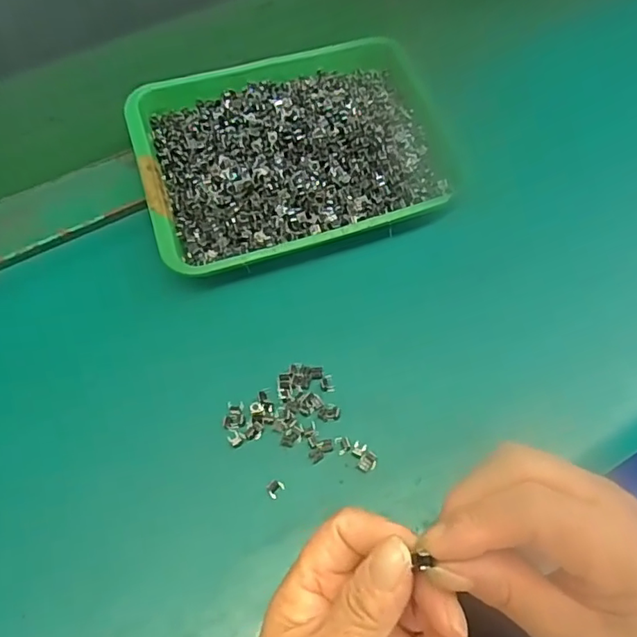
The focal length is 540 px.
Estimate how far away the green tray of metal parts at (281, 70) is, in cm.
38.7
